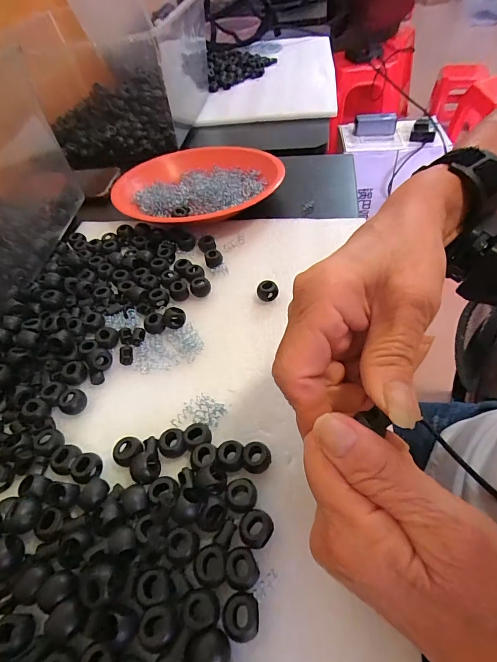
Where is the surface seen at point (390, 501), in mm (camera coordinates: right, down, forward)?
(50, 60, 126)

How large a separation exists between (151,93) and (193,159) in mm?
215

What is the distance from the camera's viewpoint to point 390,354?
0.150 m

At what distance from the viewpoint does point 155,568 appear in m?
0.177

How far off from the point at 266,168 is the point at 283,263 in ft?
0.520

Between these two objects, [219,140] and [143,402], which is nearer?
[143,402]

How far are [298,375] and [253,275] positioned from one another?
0.182 m

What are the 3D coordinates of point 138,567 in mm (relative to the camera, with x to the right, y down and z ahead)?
(-54, 116, 175)

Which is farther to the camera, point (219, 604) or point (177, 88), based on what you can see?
point (177, 88)

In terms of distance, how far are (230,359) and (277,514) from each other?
0.109m

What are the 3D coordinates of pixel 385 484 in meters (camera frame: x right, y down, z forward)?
(0.049, 0.055, 0.128)

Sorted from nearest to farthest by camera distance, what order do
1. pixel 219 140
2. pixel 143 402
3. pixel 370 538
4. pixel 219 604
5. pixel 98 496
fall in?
pixel 370 538
pixel 219 604
pixel 98 496
pixel 143 402
pixel 219 140

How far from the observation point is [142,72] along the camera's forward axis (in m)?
0.582

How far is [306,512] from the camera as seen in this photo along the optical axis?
0.199 metres

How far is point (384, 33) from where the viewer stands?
6.584 ft

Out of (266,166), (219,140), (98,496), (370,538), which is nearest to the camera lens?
(370,538)

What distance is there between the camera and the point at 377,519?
126mm

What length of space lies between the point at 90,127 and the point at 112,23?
324 mm

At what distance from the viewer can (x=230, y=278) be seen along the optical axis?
32.4cm

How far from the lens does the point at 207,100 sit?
0.687 m

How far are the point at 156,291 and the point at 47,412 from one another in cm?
12.3

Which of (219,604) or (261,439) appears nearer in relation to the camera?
(219,604)

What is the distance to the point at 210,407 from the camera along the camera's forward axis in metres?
0.237
